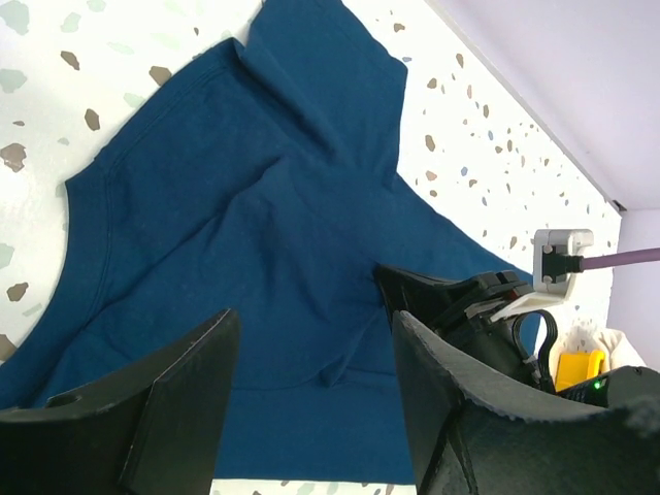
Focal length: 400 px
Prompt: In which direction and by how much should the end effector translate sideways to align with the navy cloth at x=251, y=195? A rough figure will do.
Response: Roughly 0.06 meters left for the navy cloth at x=251, y=195.

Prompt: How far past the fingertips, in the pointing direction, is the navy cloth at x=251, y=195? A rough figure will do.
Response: 0.17 meters forward.

